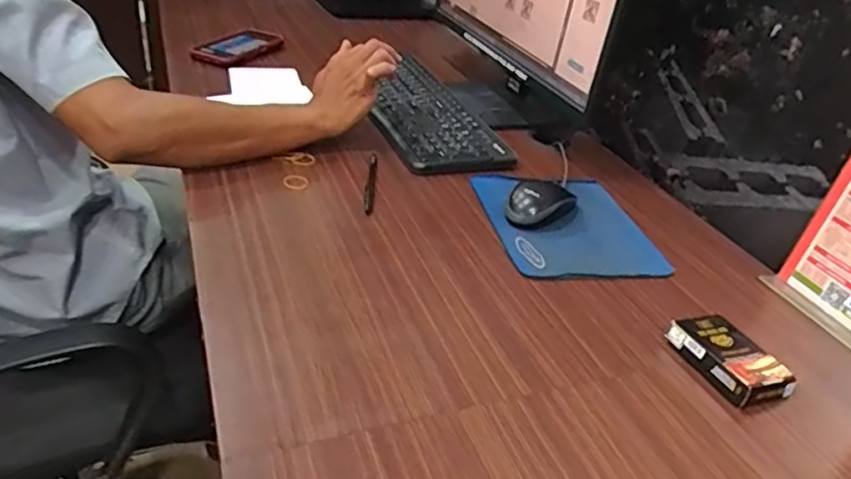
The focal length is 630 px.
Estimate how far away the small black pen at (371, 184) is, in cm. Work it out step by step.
Opposite edges: (374, 152), (367, 215)
True size across the line of sight ~ 7.6 cm
Size in pixels = sqrt((374 - 367)**2 + (215 - 152)**2) = 63 px
Distance from the camera = focal length * true size / size in pixels = 630 * 7.6 / 63 = 76.0 cm
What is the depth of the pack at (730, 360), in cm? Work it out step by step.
Opposite edges: (674, 319), (777, 399)
True size across the line of sight ~ 11.4 cm
Size in pixels = sqrt((777 - 674)**2 + (399 - 319)**2) = 130 px
Distance from the camera = focal length * true size / size in pixels = 630 * 11.4 / 130 = 55.2 cm
